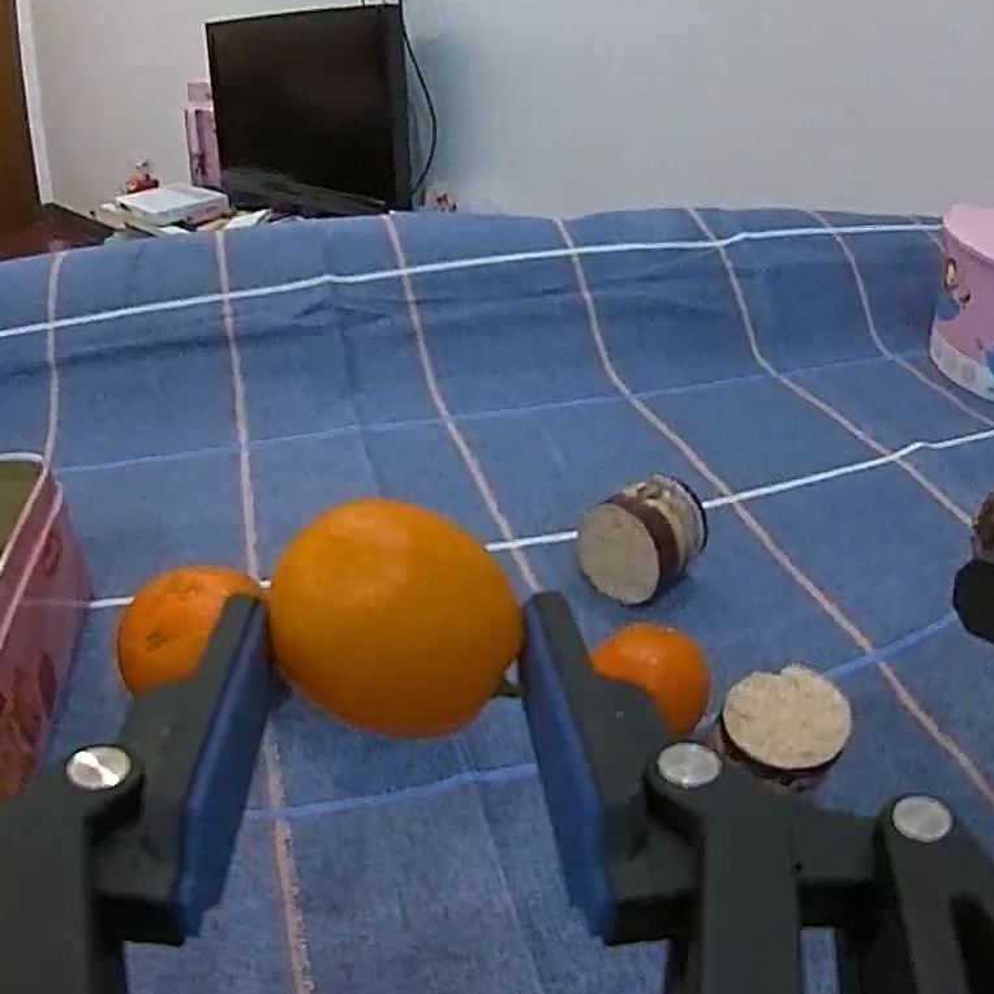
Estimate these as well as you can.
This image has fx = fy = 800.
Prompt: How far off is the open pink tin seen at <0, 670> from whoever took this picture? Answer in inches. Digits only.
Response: 6.7

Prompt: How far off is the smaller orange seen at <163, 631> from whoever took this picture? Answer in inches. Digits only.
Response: 7.5

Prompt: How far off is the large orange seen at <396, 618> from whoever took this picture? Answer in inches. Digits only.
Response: 4.1

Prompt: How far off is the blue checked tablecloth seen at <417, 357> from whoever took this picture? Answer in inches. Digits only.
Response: 14.7

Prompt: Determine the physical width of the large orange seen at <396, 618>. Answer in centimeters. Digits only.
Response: 3.7

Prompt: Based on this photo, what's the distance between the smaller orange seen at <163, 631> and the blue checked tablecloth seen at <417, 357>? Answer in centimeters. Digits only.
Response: 21.2

